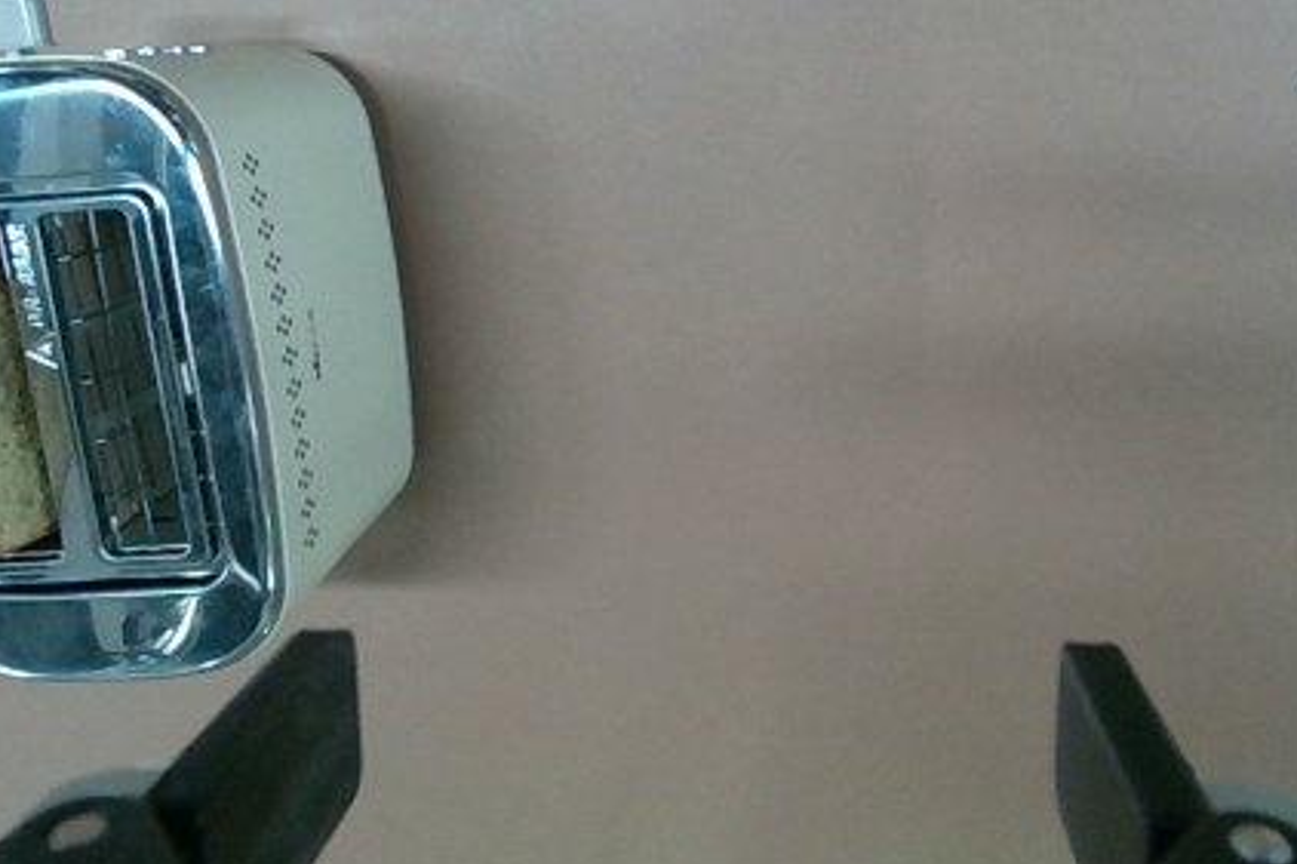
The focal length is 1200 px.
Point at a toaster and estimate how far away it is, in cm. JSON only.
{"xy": [176, 204], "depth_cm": 44.4}
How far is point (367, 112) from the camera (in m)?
0.61
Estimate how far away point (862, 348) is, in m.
0.63
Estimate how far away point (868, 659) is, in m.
0.66
